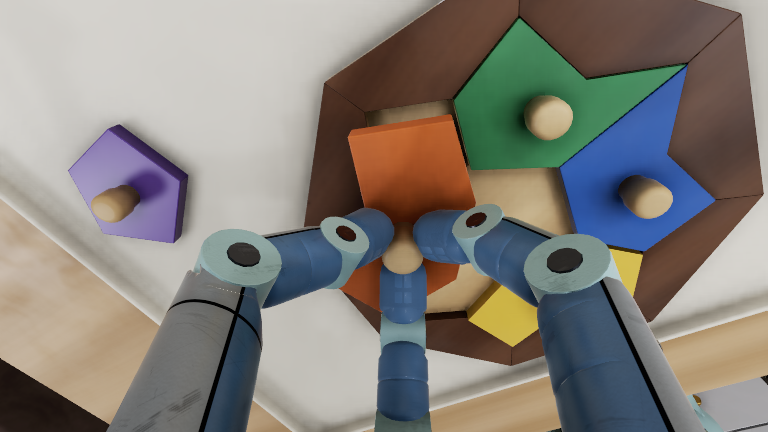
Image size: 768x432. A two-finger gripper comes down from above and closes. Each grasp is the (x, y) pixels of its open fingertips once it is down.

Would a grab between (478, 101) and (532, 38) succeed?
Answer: No

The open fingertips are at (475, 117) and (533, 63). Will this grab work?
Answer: No

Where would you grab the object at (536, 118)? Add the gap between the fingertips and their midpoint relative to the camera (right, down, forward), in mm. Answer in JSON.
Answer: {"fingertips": [[507, 150], [575, 70]], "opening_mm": 37, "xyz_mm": [62, -41, 141]}

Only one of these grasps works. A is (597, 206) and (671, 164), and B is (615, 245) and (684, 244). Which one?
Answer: A

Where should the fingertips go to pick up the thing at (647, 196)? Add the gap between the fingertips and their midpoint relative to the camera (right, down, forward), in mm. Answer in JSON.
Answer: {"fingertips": [[599, 219], [673, 155]], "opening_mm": 37, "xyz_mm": [109, -12, 155]}

